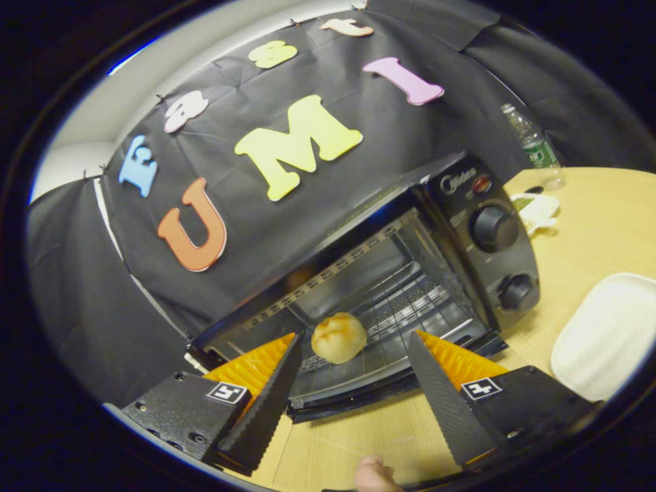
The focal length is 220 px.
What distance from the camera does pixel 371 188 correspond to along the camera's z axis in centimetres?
61.8

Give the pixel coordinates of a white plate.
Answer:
(609, 335)

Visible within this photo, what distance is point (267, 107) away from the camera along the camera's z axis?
61.4 cm

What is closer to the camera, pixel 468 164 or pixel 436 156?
pixel 468 164

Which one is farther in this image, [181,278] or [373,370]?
[181,278]

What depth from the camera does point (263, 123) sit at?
624mm

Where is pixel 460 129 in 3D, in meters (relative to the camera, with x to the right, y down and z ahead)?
(0.429, -0.452, 0.534)

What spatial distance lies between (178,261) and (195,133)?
0.563 meters

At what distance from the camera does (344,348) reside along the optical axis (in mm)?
251

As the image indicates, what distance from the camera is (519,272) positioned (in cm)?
13.7

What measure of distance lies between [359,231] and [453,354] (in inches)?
4.17

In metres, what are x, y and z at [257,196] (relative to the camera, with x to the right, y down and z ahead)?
(-0.224, -0.177, 0.656)

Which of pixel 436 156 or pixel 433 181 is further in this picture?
pixel 436 156

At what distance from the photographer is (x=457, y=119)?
527 mm

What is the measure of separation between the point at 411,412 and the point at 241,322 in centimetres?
20.4

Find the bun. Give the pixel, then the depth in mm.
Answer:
(339,337), 256 mm

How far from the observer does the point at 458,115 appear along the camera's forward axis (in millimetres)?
522

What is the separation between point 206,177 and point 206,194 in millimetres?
71

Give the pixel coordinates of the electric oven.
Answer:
(390, 273)

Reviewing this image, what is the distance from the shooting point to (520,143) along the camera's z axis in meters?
0.483
